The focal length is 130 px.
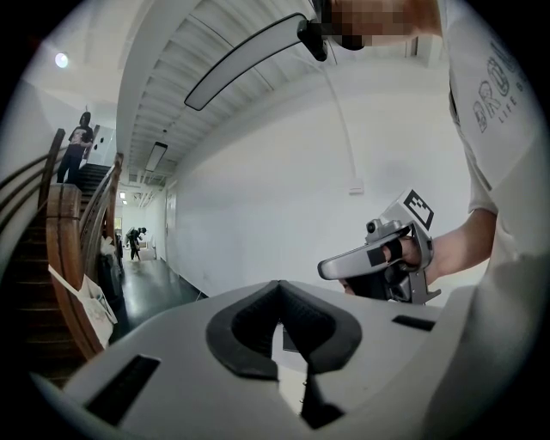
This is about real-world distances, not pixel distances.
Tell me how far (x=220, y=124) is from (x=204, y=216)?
1.369 m

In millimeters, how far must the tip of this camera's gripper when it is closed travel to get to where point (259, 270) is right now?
1052

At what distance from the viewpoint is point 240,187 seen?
1.235 metres

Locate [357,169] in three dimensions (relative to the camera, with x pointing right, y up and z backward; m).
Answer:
(0.515, 0.303, -0.703)

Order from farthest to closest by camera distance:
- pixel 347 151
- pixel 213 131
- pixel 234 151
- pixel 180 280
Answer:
pixel 180 280 > pixel 213 131 > pixel 234 151 > pixel 347 151

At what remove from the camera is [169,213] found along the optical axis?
8.532ft

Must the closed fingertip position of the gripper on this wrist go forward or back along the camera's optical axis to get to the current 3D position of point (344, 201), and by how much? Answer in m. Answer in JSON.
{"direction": "forward", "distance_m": 0.637}

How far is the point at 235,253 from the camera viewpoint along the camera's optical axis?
1.239 meters

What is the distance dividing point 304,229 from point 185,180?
2389mm

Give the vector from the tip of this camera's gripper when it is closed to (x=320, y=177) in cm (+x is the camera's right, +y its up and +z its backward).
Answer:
(30.0, 32.9, -71.8)

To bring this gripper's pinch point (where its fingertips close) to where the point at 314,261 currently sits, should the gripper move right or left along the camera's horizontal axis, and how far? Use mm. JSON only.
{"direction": "right", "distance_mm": 254}

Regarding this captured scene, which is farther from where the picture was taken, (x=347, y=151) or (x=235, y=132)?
(x=235, y=132)

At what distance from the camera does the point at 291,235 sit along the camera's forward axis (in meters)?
0.926

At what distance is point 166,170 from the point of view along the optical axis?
240.3 cm

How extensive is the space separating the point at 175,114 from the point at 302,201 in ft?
6.633

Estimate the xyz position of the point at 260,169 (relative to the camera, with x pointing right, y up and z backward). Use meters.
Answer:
(-0.129, 0.430, -1.106)

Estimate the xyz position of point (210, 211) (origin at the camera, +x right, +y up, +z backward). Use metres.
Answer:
(-0.819, 0.078, -1.525)

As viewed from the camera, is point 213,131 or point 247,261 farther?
point 213,131

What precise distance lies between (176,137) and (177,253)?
220.2 cm

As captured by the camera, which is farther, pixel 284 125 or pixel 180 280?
pixel 180 280

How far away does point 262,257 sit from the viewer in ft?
3.476

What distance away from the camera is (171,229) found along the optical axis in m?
2.480

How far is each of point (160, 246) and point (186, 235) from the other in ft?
8.380

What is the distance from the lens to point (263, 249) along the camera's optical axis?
1.060m

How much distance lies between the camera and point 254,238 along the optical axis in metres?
1.111

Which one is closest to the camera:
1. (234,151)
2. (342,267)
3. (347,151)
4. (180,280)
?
(342,267)

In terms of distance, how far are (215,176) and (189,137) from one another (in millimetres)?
1131
